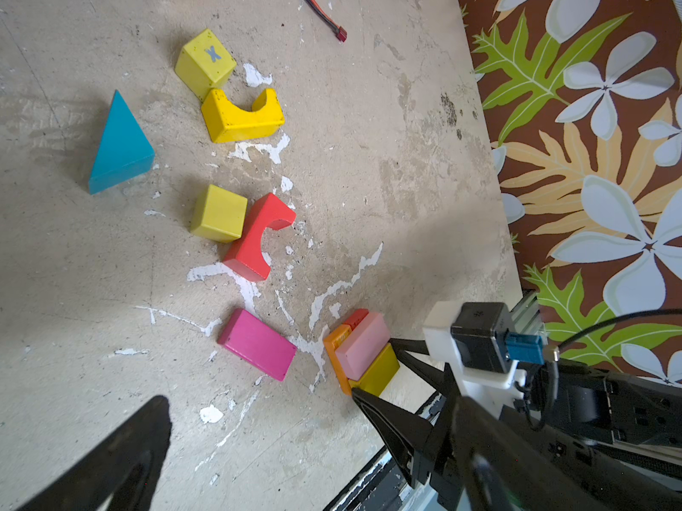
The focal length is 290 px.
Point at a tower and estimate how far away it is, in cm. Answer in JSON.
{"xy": [361, 349], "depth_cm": 27.1}
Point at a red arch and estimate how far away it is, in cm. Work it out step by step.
Position in the image: (258, 238)
Edge pixels: (241, 276), (281, 201)
Span in the image = √((281 - 241)² + (276 - 201)²) = 85 px
Actual span ≈ 6.5 cm
Depth = focal length · actual span / span in the image = 290 · 6.5 / 85 = 22.2 cm
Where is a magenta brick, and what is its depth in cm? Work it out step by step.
Position in the image: (257, 344)
Edge pixels: (226, 323), (290, 363)
Span in the image = √((290 - 226)² + (363 - 323)²) = 75 px
Actual span ≈ 6.3 cm
Depth = focal length · actual span / span in the image = 290 · 6.3 / 75 = 24.4 cm
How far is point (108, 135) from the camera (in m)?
0.17
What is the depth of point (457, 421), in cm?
9.4
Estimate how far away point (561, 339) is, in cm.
63.8
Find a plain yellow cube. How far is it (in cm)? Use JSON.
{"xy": [220, 213], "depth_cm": 20.4}
